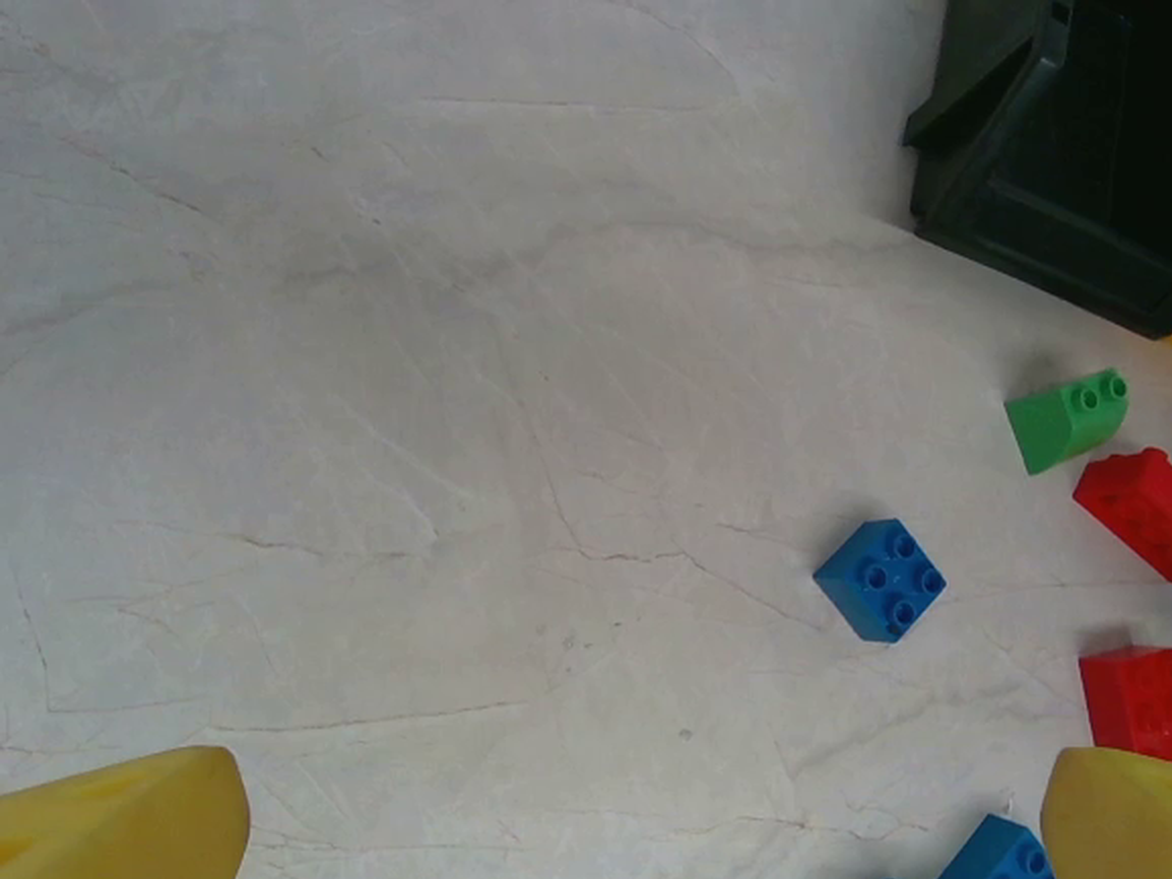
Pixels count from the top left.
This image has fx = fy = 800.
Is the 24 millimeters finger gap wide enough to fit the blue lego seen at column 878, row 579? no
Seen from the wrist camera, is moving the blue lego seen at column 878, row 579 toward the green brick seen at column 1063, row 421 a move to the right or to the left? right
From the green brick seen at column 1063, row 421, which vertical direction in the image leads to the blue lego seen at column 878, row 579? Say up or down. down
